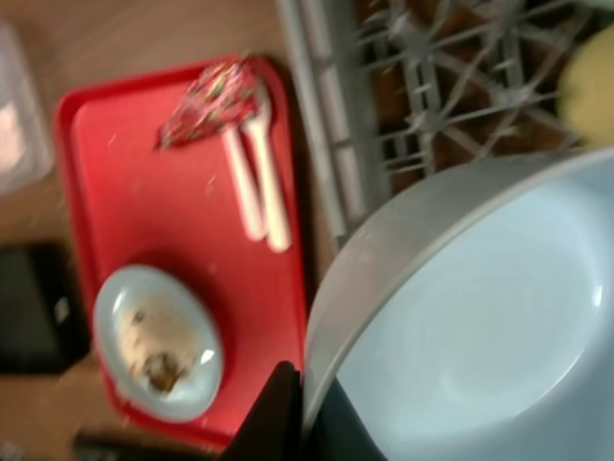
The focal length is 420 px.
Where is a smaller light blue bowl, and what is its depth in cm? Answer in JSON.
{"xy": [135, 282], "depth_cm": 46.9}
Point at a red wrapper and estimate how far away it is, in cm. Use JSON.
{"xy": [219, 104], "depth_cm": 36.8}
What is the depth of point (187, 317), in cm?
45.0
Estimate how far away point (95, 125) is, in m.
0.46
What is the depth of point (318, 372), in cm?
7.4
